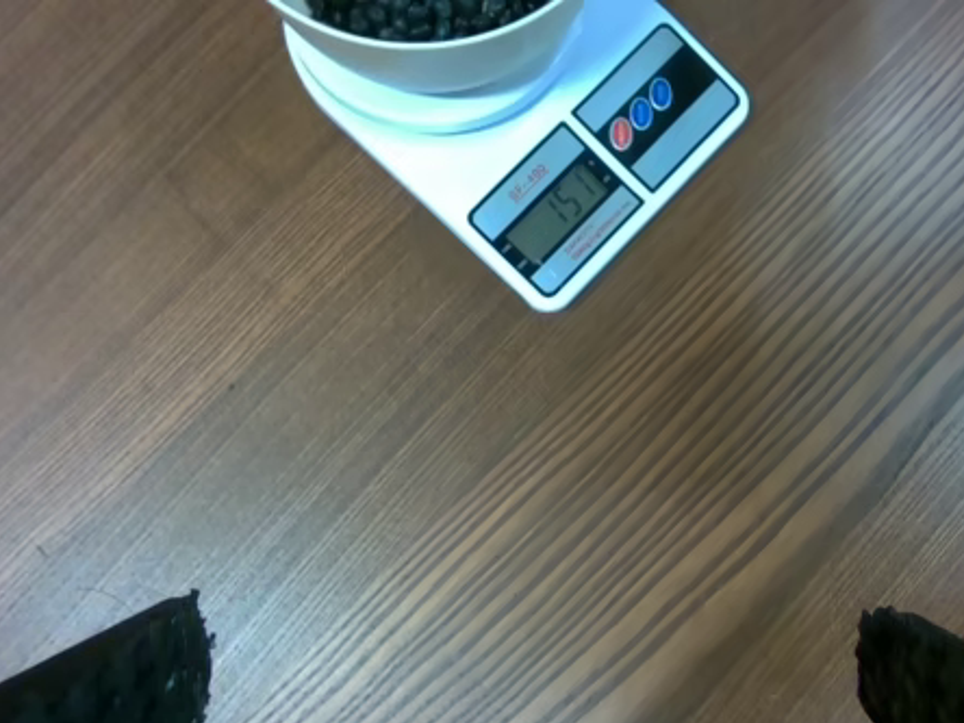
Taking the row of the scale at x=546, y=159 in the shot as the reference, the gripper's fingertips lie below it.
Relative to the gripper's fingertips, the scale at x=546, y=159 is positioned 0.1 in left, 1.0 in up and 10.8 in forward.
